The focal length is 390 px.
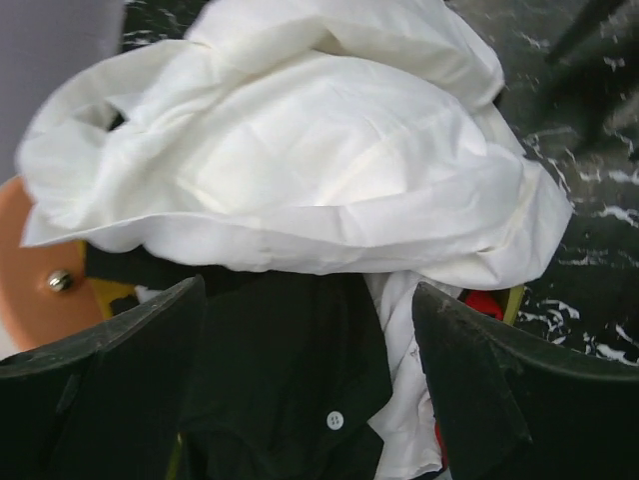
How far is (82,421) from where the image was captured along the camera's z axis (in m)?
0.073

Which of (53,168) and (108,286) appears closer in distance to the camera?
(53,168)

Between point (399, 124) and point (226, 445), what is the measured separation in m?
0.245

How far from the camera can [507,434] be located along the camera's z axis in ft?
0.259

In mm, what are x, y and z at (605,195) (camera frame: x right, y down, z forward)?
(278, -45, 367)

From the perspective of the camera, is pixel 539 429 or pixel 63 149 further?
pixel 63 149

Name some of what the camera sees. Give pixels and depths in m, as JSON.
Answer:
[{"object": "black buttoned garment", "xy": [289, 379], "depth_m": 0.250}]

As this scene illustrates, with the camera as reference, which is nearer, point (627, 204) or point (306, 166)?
point (306, 166)

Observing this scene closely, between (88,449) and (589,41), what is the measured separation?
1.520ft

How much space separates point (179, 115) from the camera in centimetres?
24.9

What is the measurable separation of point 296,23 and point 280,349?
0.673 feet

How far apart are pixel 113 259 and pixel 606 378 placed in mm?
289

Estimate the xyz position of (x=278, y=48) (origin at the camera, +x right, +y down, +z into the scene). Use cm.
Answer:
(-2.2, -12.5, 25.1)

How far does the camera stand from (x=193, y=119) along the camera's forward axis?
254mm

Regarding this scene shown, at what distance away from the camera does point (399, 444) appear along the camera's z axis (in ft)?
0.944

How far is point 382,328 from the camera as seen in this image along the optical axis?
297 mm

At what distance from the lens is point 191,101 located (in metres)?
0.249

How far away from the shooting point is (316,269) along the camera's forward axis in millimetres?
250
